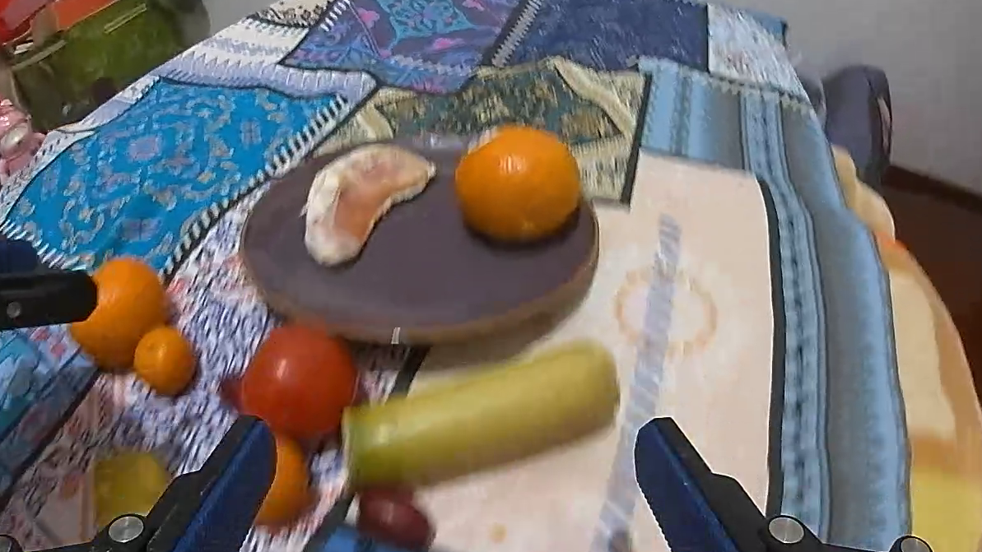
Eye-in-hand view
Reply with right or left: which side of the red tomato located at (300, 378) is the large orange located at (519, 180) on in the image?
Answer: Right
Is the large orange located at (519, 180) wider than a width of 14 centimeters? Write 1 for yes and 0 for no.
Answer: 0
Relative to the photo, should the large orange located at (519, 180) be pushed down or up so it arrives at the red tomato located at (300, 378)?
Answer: Down
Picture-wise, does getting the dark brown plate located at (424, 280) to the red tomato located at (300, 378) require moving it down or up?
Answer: Down
